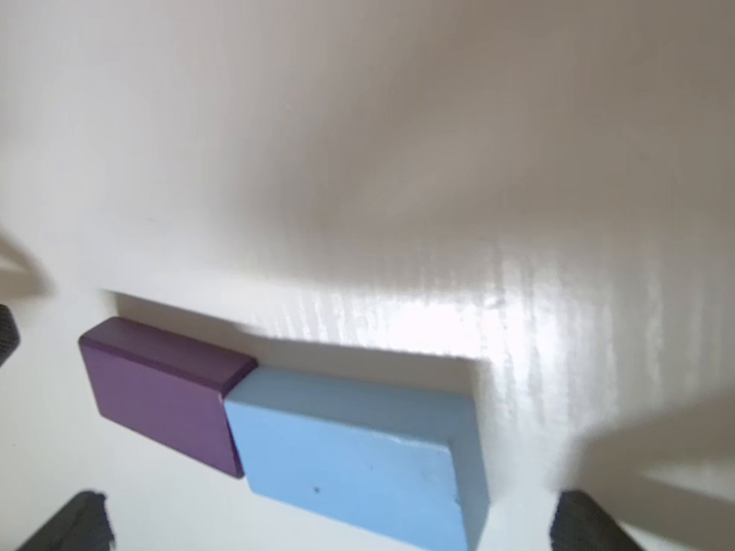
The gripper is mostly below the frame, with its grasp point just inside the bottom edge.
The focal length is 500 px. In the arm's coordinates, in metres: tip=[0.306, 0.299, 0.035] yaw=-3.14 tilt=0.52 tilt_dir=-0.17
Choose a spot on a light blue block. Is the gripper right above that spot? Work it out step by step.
Light blue block: at (359, 462)
Going straight down, the gripper lands at: (360, 472)
Error right in the picture ≈ 0.000 m
Error up in the picture ≈ 0.002 m
Picture right, in the arm's axes = (cos(yaw), sin(yaw)) = (cos(-3.14), sin(-3.14)) = (-1.000, -0.002)
Picture up, in the arm's axes = (-sin(yaw), cos(yaw)) = (0.002, -1.000)
Move = error right × picture right + error up × picture up = 0.000 × (-1.000, -0.002) + 0.002 × (0.002, -1.000) = (0.000, -0.002) m
Target = tip + move = (0.306, 0.299) + (0.000, -0.002) = (0.306, 0.297) m
Length of the move = √(0.000² + (-0.002)²) = 0.002 m
Lined up (within 0.02 m)? 0.002 < 0.02, so yes
